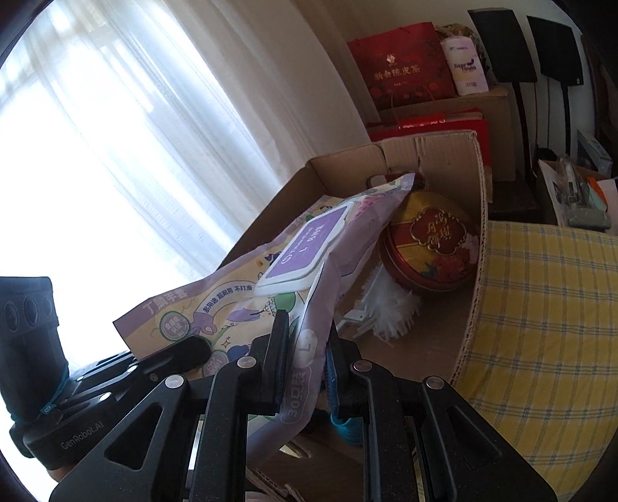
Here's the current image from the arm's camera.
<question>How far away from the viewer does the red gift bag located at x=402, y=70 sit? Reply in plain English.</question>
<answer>About 0.395 m from the camera.</answer>
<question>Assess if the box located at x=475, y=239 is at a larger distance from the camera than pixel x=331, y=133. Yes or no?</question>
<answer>No.</answer>
